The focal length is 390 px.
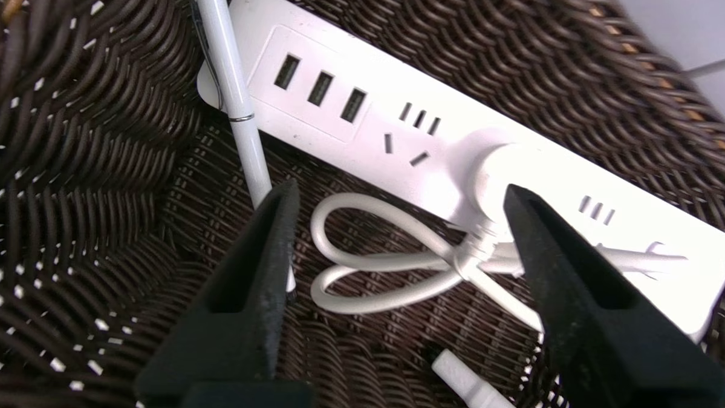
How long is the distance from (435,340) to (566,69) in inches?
5.96

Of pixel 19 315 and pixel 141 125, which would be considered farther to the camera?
pixel 141 125

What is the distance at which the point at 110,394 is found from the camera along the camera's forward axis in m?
0.100

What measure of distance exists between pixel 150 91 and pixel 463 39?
0.124m

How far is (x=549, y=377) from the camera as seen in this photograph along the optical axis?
225 millimetres

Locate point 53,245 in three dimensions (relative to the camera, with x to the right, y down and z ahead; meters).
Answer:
(-0.092, 0.012, 0.117)

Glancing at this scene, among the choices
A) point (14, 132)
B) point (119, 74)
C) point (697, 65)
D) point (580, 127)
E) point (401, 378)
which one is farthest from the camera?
point (401, 378)

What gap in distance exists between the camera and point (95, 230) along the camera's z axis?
5.36 inches

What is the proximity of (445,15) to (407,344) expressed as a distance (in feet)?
0.541

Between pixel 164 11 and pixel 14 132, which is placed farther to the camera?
pixel 164 11

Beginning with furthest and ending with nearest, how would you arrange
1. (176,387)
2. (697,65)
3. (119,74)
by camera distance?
(697,65), (119,74), (176,387)

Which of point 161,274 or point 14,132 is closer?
point 14,132

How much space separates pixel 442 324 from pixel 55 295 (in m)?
0.176

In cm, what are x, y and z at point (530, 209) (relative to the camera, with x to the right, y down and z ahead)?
(4.8, 0.2, 10.9)

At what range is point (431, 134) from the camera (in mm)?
148

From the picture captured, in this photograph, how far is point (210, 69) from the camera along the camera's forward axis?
0.152 meters

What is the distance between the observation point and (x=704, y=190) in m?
0.176

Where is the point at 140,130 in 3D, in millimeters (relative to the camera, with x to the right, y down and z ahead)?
(-82, -27, 146)

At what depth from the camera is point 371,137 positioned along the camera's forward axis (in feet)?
0.489

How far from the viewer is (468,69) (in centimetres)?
17.8

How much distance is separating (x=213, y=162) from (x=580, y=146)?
177 millimetres

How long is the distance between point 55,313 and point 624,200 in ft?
0.644

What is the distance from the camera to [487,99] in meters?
0.189
